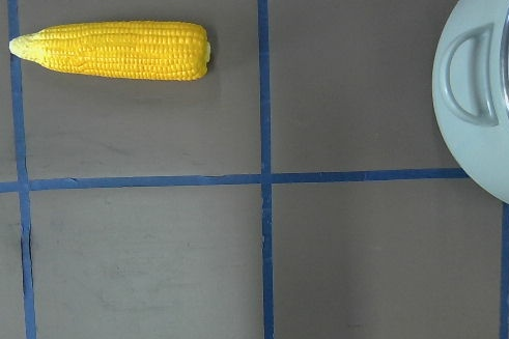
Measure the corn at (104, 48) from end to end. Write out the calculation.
Actual size ≈ 18.4 cm
Edge pixels: (9, 45), (209, 52)
Size in the image = √((209 - 9)² + (52 - 45)²) = 200 px
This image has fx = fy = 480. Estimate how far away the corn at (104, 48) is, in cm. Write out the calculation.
Distance = focal length · actual size / size in the image = 480 · 18.4 / 200 = 44.2 cm
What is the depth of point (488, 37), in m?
0.35
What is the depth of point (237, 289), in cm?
48.3
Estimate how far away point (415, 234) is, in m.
0.48
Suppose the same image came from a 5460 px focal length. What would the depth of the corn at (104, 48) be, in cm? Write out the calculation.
Distance = focal length · actual size / size in the image = 5460 · 18.4 / 200 = 502.3 cm
